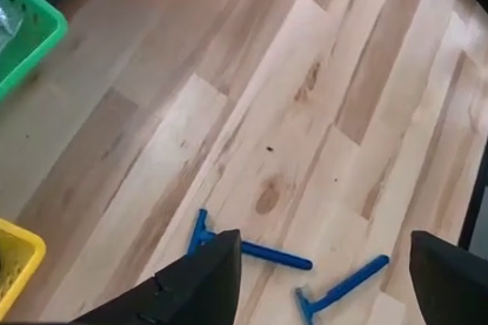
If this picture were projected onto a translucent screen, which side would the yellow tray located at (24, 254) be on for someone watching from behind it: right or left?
right

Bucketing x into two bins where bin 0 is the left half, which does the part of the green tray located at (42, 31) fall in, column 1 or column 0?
column 0

